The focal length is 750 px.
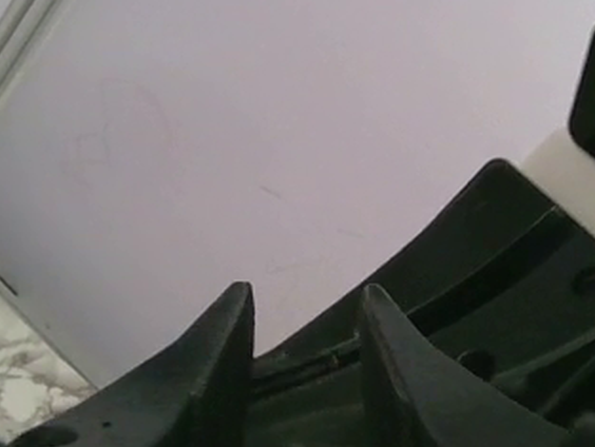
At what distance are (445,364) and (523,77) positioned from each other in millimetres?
612

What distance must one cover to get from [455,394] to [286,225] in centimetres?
66.9

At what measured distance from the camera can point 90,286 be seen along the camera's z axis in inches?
33.01

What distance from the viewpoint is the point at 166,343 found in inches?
32.43

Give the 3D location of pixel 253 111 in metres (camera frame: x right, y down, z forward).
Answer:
(-0.043, -0.112, 0.745)

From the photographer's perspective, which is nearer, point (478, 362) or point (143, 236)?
point (478, 362)

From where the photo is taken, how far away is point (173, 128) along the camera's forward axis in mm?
774

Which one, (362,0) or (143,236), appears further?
(143,236)

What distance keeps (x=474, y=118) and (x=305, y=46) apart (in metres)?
0.176

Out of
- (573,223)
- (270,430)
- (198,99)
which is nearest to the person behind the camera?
(270,430)

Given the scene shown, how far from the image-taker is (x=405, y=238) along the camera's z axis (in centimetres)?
72.4

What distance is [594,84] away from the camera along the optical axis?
0.641ft

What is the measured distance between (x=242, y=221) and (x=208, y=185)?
52 millimetres

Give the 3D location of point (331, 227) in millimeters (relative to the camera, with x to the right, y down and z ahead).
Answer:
(34, 4, 744)

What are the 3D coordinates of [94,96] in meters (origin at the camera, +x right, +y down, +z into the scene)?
(-0.216, -0.136, 0.793)

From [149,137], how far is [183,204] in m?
0.078

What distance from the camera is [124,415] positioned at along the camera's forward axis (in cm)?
8.3

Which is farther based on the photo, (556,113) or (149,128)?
(149,128)

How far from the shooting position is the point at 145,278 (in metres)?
0.816

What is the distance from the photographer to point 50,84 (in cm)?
80.6

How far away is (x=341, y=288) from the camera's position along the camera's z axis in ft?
2.473

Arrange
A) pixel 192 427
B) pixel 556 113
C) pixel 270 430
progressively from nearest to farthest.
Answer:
pixel 192 427
pixel 270 430
pixel 556 113

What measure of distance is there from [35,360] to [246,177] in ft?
0.903
